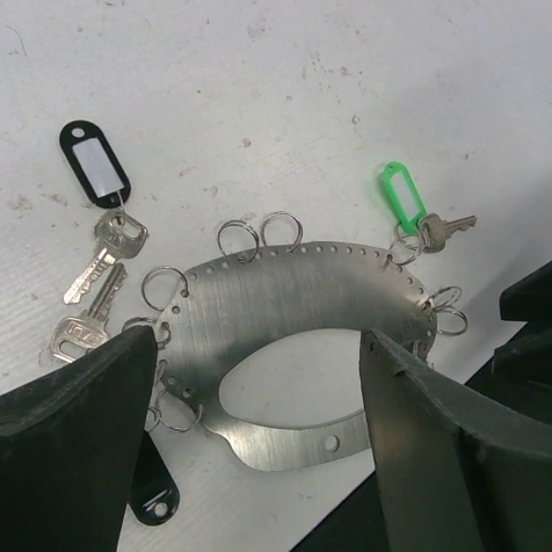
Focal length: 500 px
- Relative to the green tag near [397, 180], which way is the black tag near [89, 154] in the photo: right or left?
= left
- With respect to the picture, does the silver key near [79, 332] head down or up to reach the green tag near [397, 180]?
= up
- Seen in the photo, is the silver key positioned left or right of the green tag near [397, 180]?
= left
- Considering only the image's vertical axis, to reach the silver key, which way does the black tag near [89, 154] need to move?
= down
